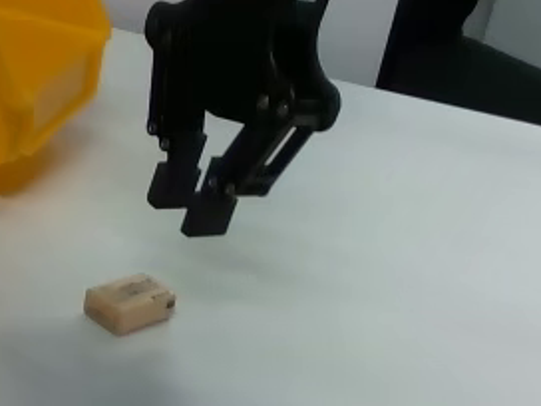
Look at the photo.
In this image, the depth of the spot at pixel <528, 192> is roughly 28.4 in.
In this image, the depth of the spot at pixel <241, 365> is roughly 18.8 in.
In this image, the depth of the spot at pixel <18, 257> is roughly 20.5 in.
